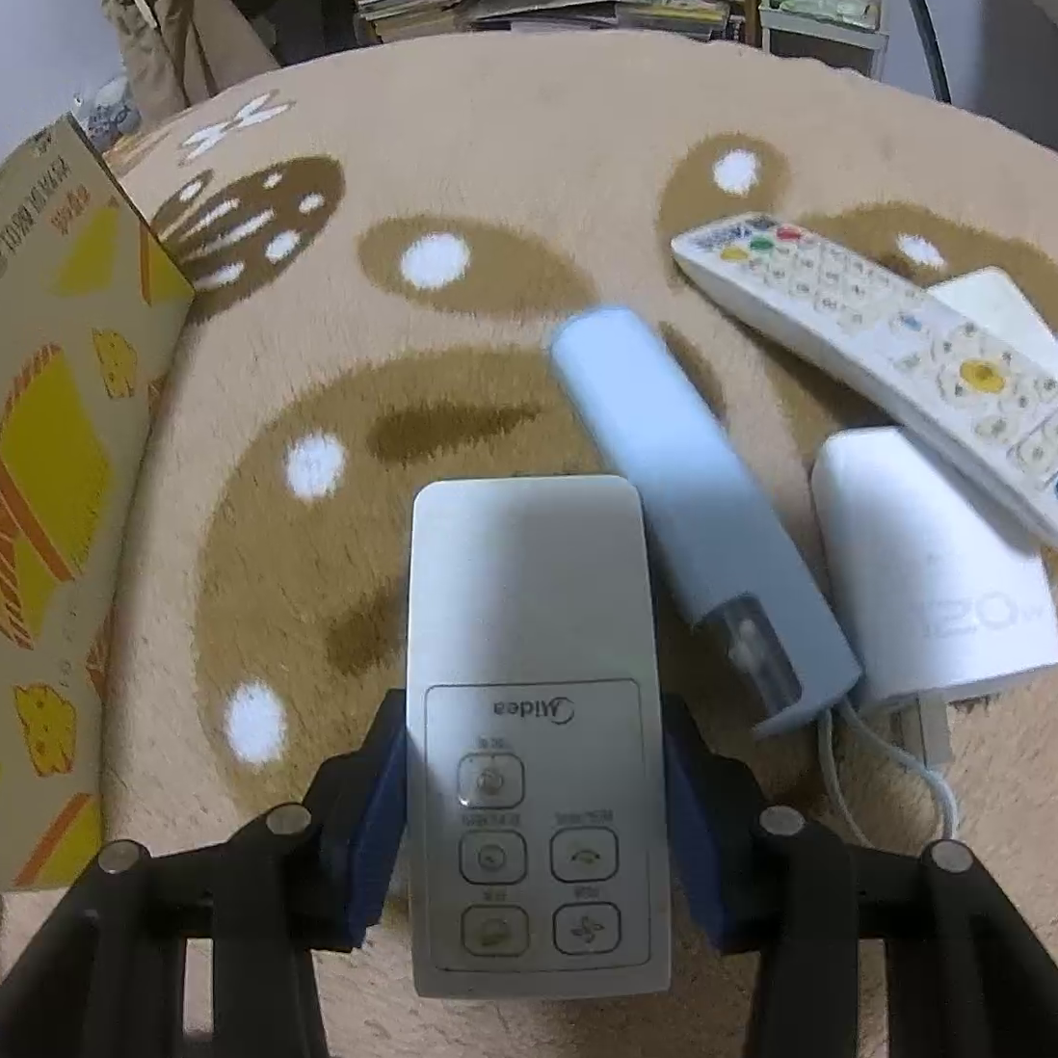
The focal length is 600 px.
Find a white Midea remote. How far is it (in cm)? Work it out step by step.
Pixel: (536, 734)
Edges: (408, 743), (661, 734)
Size in pixels = sqrt((661 - 408)**2 + (743 - 734)**2) = 253 px
True size ~ 4.7 cm
Distance = focal length * true size / size in pixels = 600 * 4.7 / 253 = 11.1 cm
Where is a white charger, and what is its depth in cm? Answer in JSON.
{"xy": [932, 570], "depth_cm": 10.2}
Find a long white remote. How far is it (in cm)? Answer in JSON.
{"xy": [911, 366], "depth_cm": 10.7}
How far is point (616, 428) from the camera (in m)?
0.133
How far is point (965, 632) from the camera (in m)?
0.095
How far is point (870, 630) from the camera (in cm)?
10.7
